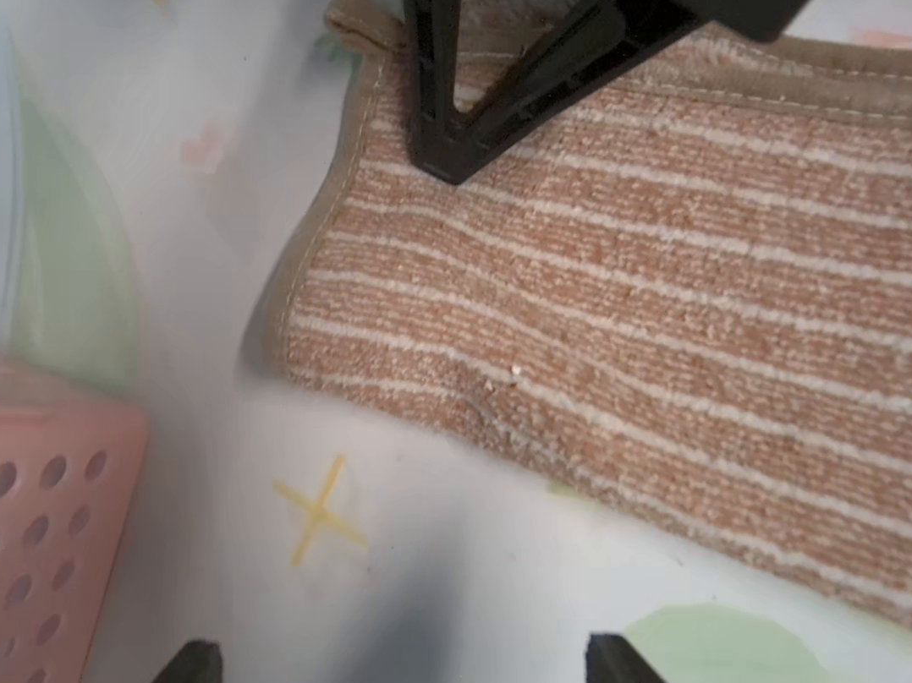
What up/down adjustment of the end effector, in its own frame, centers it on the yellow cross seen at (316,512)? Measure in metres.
down by 0.035
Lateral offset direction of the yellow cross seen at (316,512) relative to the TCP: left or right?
left
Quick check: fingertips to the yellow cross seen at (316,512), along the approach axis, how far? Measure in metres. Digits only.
0.059
